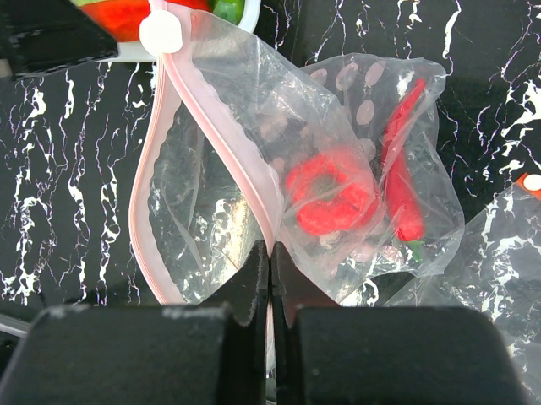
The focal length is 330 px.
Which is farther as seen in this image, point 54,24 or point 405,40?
point 405,40

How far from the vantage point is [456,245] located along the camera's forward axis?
13.24 inches

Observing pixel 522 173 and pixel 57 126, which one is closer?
pixel 522 173

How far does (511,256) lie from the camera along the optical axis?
0.331 m

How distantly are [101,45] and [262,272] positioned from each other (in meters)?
0.229

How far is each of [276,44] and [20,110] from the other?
380 millimetres

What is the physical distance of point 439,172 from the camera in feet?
1.121

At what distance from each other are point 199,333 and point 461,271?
0.374 m

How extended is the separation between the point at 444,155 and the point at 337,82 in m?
0.137

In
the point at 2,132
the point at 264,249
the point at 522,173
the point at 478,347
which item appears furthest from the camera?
the point at 2,132

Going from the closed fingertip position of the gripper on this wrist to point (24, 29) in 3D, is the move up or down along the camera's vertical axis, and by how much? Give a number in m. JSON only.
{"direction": "up", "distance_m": 0.124}

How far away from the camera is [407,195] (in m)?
0.339

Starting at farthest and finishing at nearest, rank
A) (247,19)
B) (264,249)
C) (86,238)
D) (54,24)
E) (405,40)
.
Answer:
(86,238), (405,40), (247,19), (54,24), (264,249)

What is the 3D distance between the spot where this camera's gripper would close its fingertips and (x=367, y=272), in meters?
0.231

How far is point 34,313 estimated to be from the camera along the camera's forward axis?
47.3cm

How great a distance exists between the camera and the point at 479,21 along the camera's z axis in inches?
13.11

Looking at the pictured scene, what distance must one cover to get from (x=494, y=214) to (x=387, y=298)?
13.9cm

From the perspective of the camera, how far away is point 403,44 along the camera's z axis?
1.148ft

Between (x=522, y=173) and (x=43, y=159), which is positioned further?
(x=43, y=159)

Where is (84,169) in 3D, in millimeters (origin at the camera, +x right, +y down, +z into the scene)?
(-258, -50, 446)

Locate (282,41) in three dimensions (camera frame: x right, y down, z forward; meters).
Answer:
(0.010, -0.190, 0.379)

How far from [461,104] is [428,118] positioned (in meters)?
0.038

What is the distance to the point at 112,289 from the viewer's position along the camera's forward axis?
0.441 metres

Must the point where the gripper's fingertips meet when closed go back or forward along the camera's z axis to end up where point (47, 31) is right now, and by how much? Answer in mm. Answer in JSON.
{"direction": "forward", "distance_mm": 58}

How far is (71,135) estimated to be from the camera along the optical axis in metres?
0.449

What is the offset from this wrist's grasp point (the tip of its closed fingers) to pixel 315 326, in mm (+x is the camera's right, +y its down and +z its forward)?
(6, -7, -116)

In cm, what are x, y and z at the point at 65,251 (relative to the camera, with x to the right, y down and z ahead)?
(-29.0, 6.3, 45.7)
